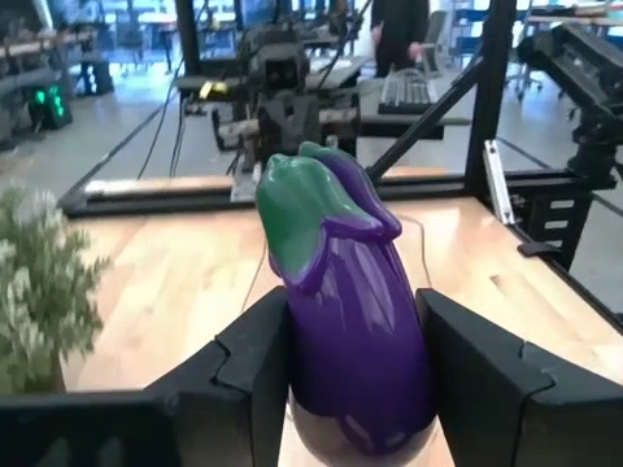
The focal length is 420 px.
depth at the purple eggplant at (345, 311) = 3.3 in
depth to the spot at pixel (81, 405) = 1.4 in
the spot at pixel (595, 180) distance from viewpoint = 30.7 in
